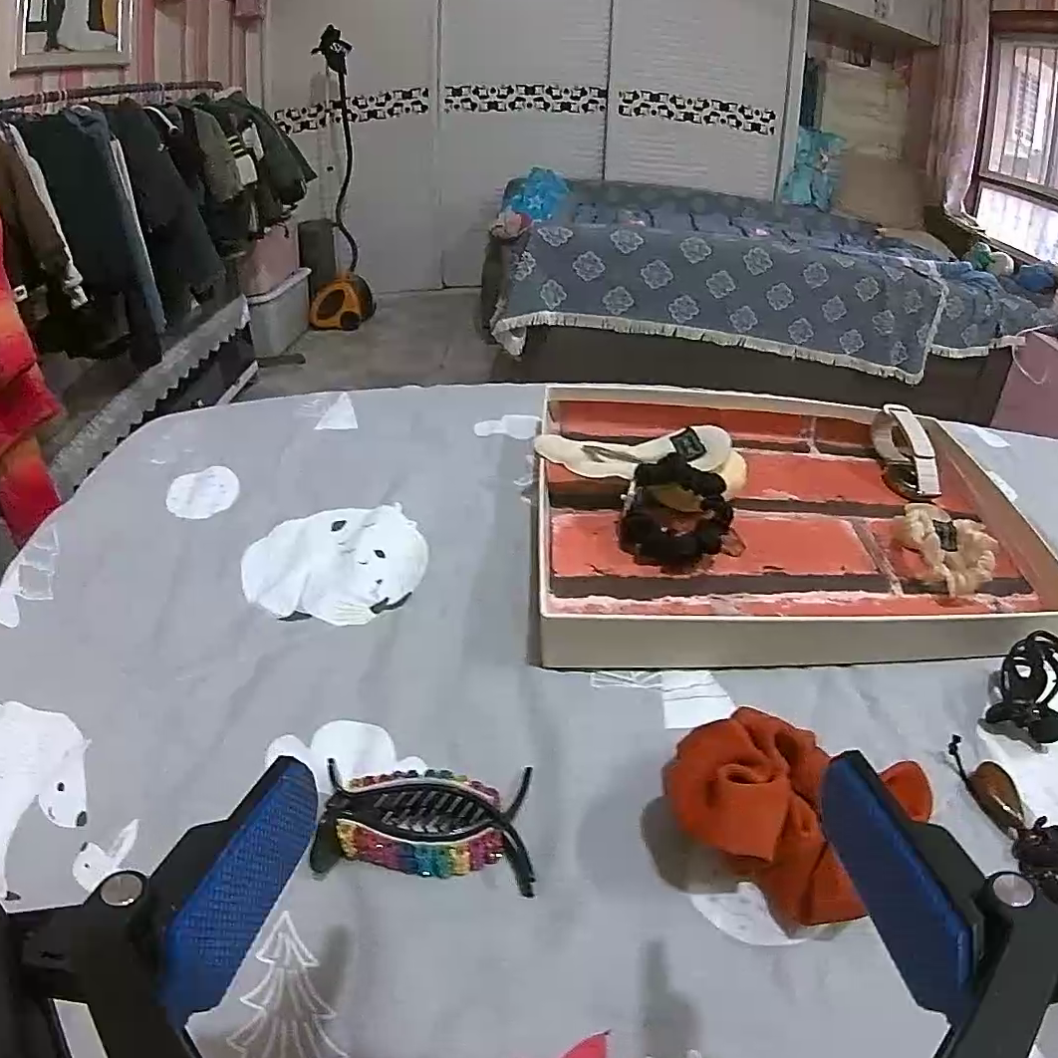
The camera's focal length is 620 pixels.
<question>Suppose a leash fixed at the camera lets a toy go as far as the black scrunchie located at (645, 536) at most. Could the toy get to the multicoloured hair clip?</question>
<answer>yes</answer>
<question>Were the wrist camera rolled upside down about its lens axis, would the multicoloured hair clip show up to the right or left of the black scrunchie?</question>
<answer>right</answer>
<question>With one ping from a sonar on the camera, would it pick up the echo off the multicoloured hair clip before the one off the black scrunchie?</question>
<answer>yes</answer>
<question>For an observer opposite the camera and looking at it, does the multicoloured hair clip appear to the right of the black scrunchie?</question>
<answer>yes</answer>
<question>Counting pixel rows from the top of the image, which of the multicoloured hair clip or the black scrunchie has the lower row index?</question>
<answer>the black scrunchie</answer>
